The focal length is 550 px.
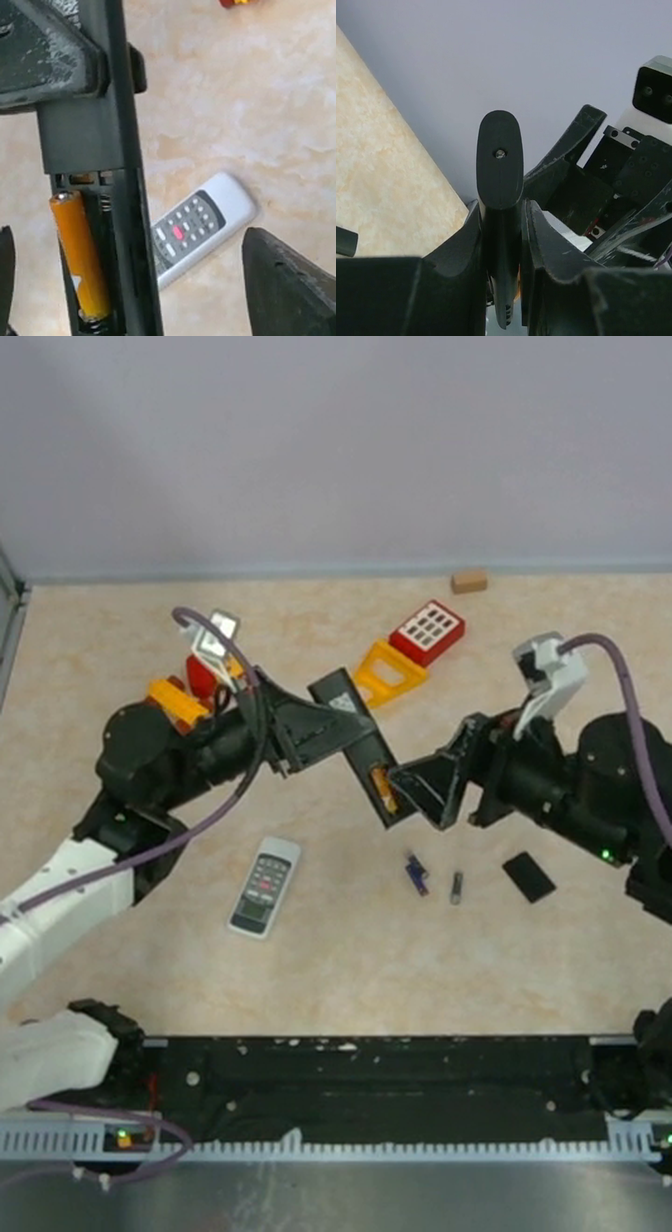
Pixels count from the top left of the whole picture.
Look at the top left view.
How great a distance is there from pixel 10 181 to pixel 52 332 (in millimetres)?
197

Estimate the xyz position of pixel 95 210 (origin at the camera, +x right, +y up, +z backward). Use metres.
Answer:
(-0.023, -0.013, -0.171)

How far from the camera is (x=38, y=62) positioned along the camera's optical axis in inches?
6.42

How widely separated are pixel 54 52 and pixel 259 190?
35.6 cm

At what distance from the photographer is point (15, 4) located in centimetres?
16.3

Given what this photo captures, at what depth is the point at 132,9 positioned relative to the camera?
0.665 metres

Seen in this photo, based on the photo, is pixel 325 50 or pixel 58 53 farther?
pixel 325 50

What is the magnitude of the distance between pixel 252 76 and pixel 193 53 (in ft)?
0.259

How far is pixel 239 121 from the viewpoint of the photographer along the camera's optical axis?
1.740ft

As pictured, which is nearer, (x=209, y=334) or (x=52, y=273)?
(x=209, y=334)

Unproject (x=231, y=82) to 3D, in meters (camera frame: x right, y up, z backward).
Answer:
(0.063, 0.086, -0.553)

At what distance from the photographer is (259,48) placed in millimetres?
554

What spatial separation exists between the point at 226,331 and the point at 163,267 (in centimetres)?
7.7

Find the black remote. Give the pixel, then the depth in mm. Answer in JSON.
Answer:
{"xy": [85, 9], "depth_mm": 162}

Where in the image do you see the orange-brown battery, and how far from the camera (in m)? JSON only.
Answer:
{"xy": [82, 259], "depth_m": 0.170}

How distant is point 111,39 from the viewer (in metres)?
0.162

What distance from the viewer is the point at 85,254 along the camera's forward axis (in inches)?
6.70

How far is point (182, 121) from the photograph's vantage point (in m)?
0.561

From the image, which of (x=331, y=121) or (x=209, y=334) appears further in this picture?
(x=331, y=121)
